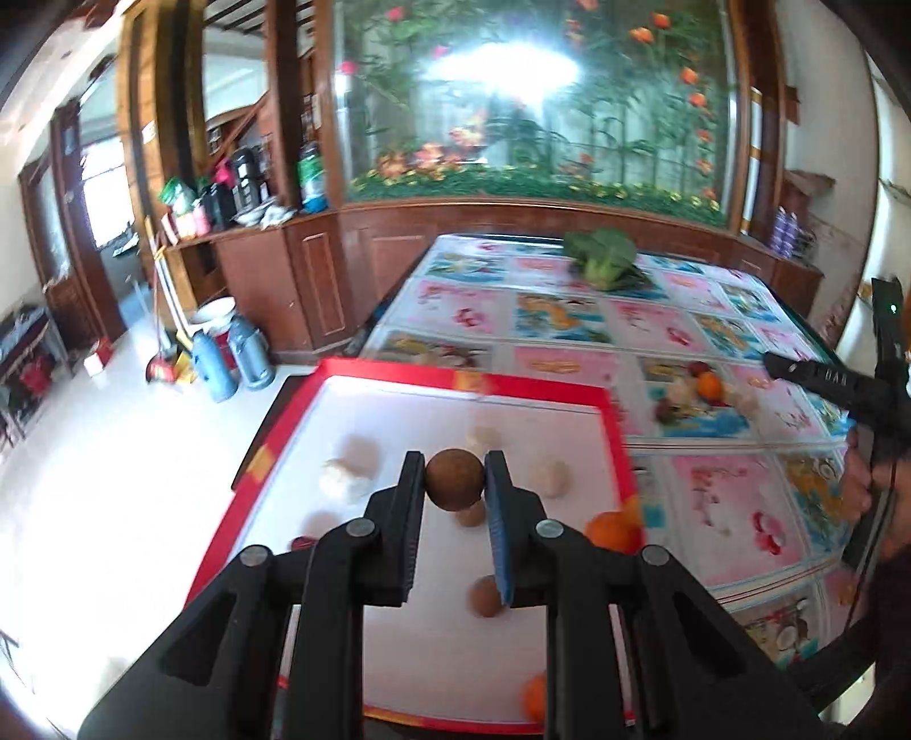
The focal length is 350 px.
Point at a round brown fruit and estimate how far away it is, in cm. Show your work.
Position in the image: (454, 479)
Opposite edges: (454, 448), (454, 511)
Span in the image = 511 - 448 = 63 px
Actual span ≈ 2.1 cm
Distance from the camera = focal length · actual span / span in the image = 350 · 2.1 / 63 = 11.7 cm
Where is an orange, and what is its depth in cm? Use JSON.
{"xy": [608, 530], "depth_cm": 17.5}
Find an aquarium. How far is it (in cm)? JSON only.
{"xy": [590, 101], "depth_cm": 98.0}
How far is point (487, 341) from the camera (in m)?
0.398
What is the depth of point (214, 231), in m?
1.227
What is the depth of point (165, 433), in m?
1.257
